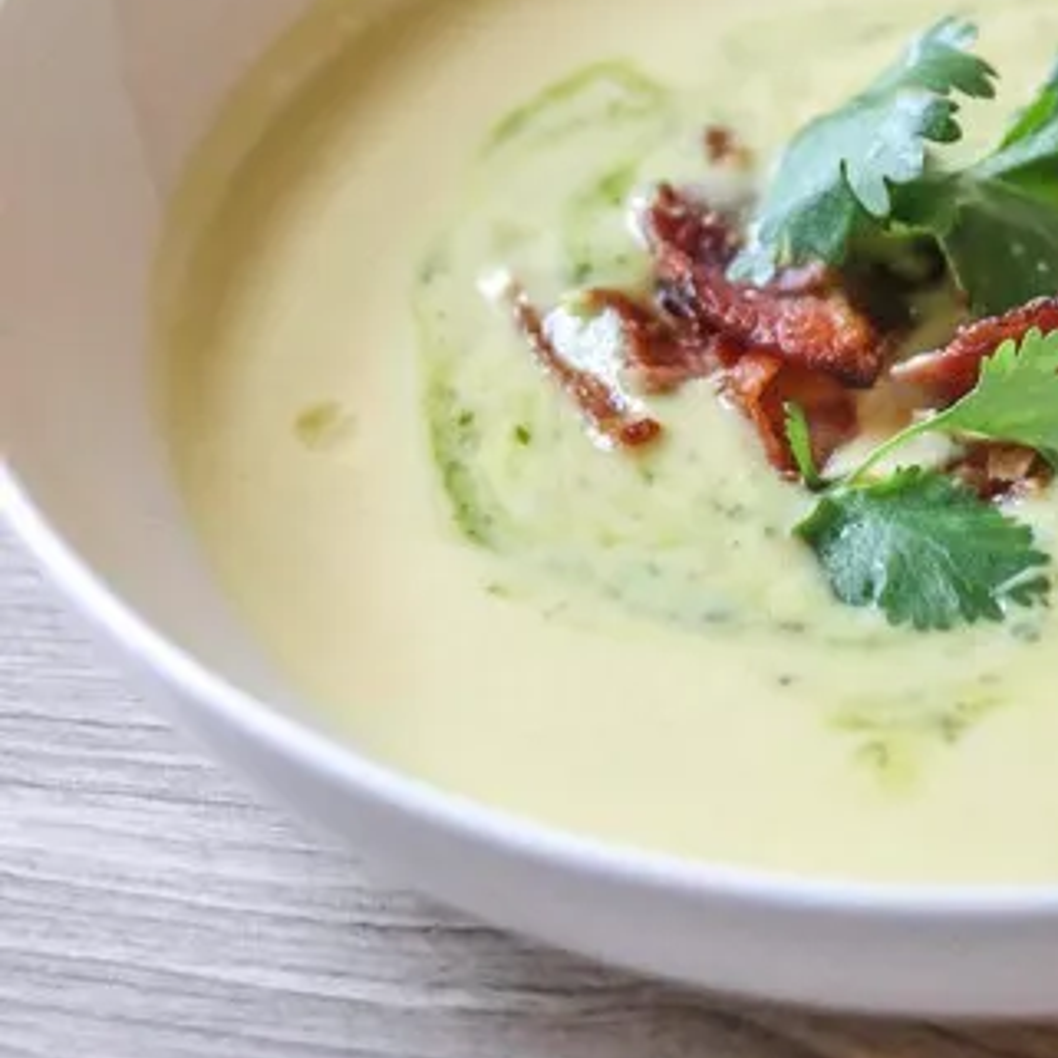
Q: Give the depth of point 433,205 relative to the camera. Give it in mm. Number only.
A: 447
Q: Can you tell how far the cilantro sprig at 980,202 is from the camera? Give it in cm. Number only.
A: 41.8
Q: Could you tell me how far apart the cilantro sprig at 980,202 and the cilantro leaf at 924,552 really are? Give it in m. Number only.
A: 0.045
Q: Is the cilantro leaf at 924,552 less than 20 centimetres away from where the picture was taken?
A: no
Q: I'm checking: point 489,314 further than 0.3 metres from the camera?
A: yes
